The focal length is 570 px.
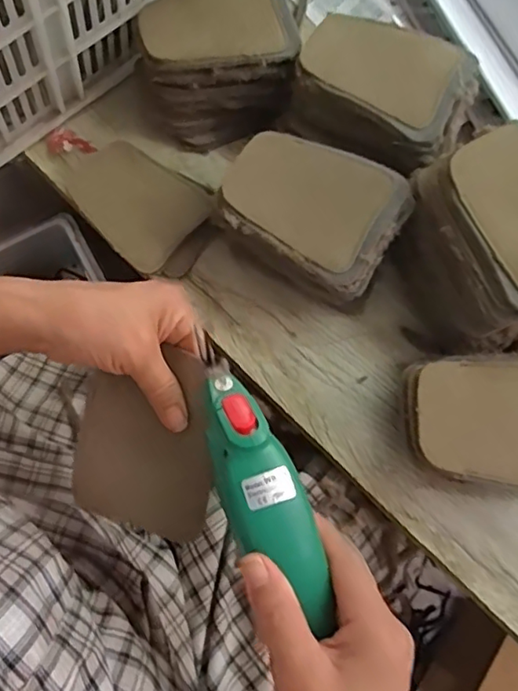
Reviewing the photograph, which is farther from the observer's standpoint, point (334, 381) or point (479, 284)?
point (334, 381)

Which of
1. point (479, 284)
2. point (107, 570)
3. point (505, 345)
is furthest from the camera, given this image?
point (505, 345)

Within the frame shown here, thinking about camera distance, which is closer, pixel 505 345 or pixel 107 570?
pixel 107 570

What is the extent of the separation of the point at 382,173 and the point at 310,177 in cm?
5.4

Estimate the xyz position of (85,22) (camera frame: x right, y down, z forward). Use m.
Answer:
(-0.148, -0.272, 0.455)

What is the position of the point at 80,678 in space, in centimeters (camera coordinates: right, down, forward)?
(-7.8, 14.3, 23.4)

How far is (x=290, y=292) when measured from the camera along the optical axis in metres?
0.509

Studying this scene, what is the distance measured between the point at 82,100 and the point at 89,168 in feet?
0.241

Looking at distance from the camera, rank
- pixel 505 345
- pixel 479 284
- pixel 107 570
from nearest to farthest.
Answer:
pixel 107 570 < pixel 479 284 < pixel 505 345

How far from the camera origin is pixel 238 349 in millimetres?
483

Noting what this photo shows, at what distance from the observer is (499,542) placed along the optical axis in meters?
0.477

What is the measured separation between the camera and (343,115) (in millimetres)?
475

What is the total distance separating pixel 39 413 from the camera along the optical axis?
47.3 cm

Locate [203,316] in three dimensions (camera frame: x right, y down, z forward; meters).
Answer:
(-0.052, -0.025, 0.492)

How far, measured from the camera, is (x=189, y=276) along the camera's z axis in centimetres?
49.6

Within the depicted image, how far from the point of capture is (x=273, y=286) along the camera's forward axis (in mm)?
513

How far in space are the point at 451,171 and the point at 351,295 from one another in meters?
0.110

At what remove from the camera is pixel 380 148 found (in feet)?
1.575

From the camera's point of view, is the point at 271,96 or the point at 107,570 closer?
the point at 107,570

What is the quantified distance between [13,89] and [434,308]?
1.283 feet

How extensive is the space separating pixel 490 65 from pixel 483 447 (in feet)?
1.390

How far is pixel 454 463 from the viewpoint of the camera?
0.432 metres

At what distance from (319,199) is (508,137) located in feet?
0.439
